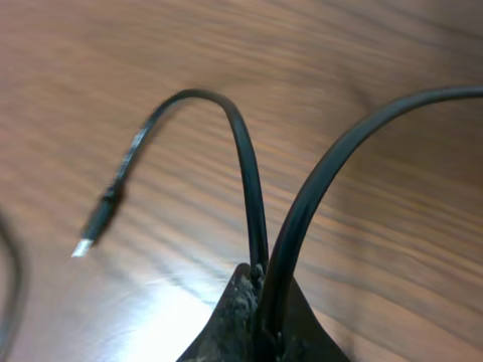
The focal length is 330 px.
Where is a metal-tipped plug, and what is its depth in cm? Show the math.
Location: (104, 212)
Opposite edges: (78, 256), (119, 186)
Size in the image = √((119 − 78)² + (256 − 186)²) = 81 px
Actual size ≈ 5.3 cm
Distance = focal length × actual size ÷ size in the image = 330 × 5.3 ÷ 81 = 21.6 cm
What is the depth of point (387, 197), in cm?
18.7
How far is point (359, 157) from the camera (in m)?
0.19
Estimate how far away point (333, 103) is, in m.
0.20
